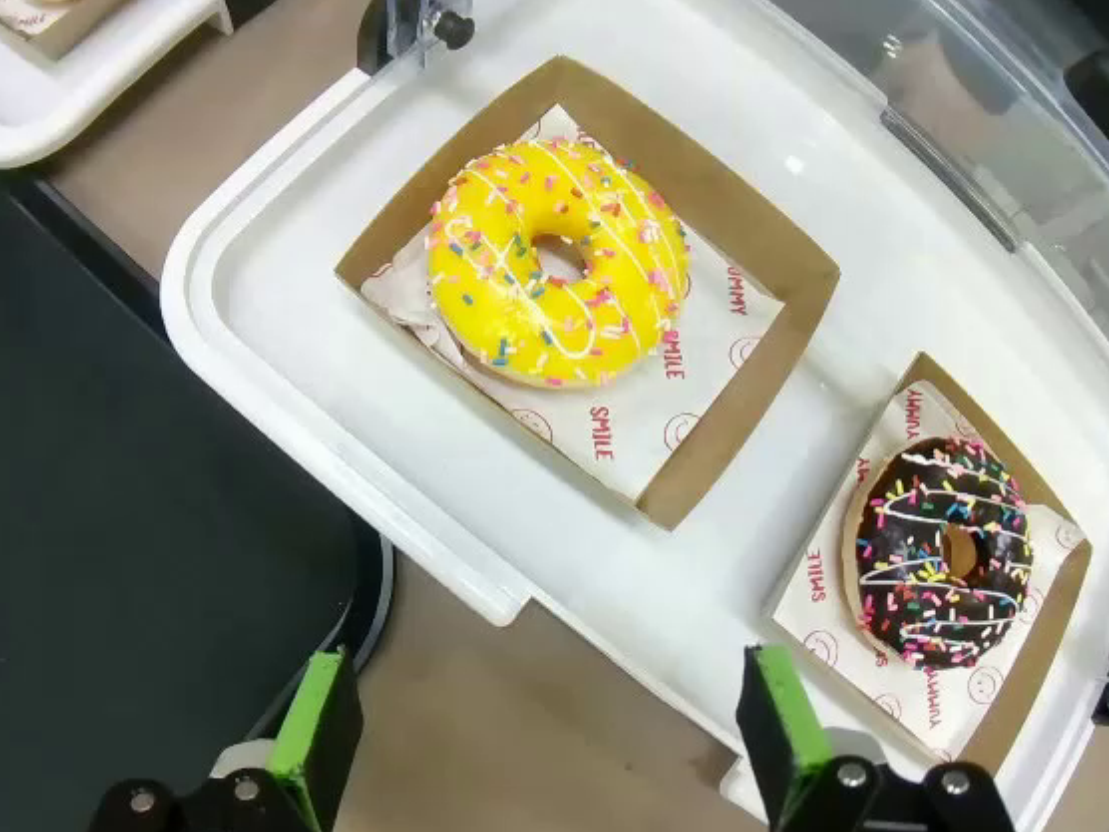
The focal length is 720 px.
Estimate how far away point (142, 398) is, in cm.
24.4
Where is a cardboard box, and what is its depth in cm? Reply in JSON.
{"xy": [705, 192], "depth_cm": 26.6}
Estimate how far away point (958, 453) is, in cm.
24.5
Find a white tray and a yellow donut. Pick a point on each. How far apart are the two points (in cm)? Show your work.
White tray: pixel (262, 318), depth ≈ 24.5 cm
Yellow donut: pixel (541, 328), depth ≈ 22.9 cm
Difference in the image plane ≈ 10.0 cm
Depth difference = 24.5 − 22.9 = 1.6 cm
Total distance = √(difference in the image plane² + depth difference²) = √(10.0² + 1.6²) = 10.1 cm
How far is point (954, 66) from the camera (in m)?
0.248
